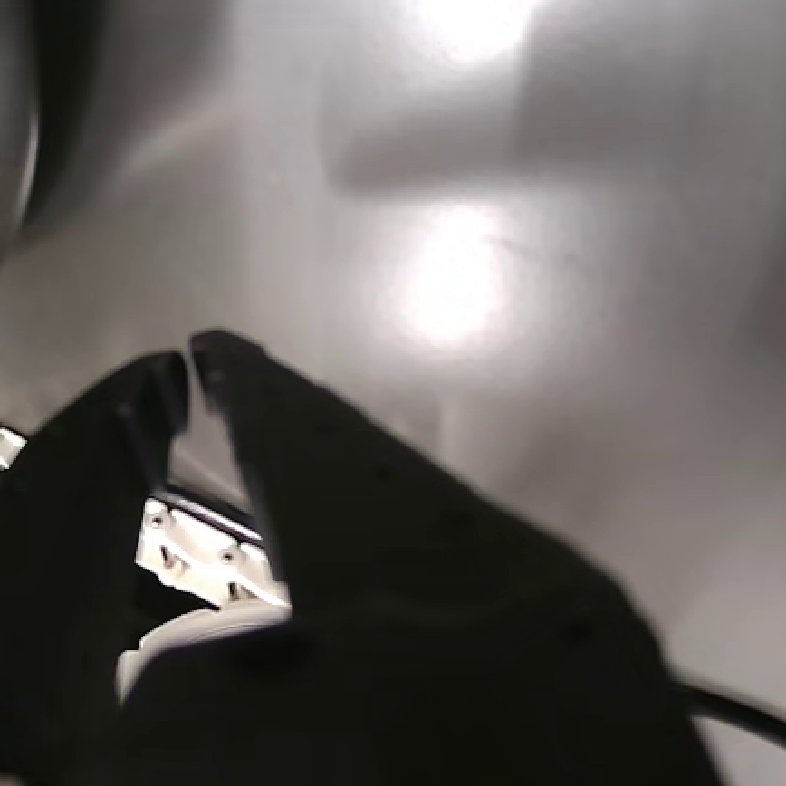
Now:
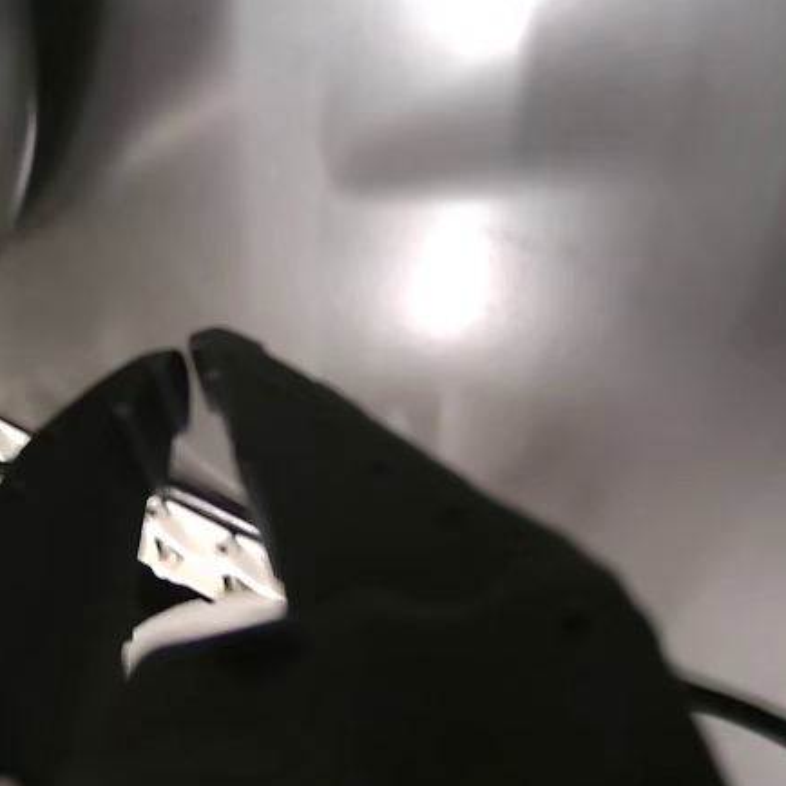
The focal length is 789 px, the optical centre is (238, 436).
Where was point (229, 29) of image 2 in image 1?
[228, 38]
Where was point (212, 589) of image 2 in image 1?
[218, 597]
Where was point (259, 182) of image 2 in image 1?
[260, 190]
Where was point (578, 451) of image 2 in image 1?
[579, 457]
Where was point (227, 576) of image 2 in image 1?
[232, 584]
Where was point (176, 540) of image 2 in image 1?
[182, 548]
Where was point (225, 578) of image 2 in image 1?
[230, 586]
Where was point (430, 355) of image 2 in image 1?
[431, 362]
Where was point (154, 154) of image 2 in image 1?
[156, 163]
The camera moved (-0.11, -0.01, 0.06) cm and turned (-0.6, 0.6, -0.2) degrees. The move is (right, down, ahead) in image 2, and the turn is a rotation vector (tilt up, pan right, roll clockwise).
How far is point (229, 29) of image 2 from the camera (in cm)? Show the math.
In image 1: (228, 38)
Lens distortion: too large to triangulate
Estimated depth ~ 11.6 cm
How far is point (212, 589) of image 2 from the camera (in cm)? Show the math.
In image 1: (218, 597)
Lens distortion: small
Without the rotation = (218, 597) rotated by (0.6, -0.6, 0.2) degrees = (209, 588)
Shift in x = 209 - 212 = -3 px, too small to triangulate
Estimated depth ~ 23.2 cm
